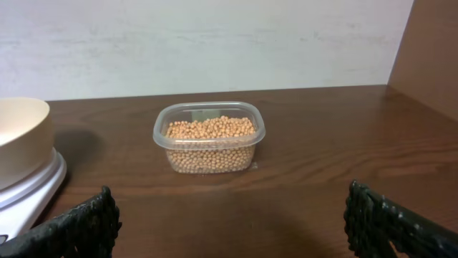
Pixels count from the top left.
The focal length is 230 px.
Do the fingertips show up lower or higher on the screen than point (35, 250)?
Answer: The fingertips are higher in the picture.
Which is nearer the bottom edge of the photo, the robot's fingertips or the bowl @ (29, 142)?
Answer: The robot's fingertips are nearer the bottom of the photo than the bowl @ (29, 142).
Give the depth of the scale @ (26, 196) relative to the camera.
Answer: 28.2 cm from the camera.
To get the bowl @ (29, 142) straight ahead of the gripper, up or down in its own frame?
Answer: In the gripper frame, pointing straight at the bowl @ (29, 142) requires the gripper to move down.
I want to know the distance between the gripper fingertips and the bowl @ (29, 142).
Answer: That's about 28.8 cm.
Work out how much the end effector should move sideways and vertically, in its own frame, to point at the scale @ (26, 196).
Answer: Go 24.8 cm to the left and 12.3 cm down.
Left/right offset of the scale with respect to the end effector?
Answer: My estimate is 24.8 cm to the left.
